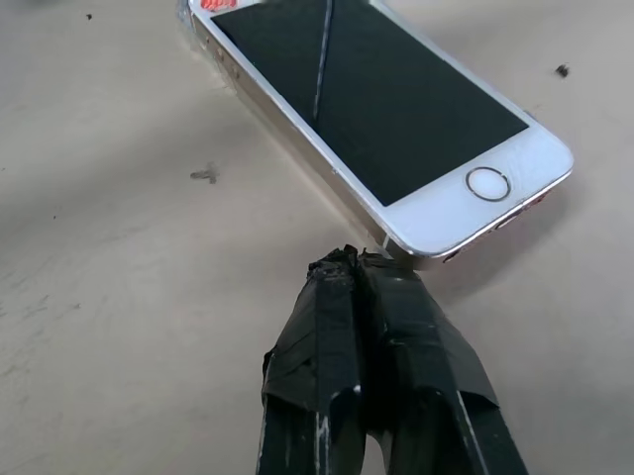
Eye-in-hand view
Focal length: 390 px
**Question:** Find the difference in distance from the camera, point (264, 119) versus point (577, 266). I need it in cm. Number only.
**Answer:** 2.1

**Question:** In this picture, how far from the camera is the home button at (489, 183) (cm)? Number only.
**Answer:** 10.4

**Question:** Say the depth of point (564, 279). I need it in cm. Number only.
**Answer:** 10.5

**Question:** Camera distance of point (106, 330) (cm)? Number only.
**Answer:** 10.4

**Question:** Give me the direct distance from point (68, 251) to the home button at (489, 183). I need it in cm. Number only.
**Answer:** 12.1

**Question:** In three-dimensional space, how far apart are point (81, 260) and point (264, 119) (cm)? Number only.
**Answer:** 7.1

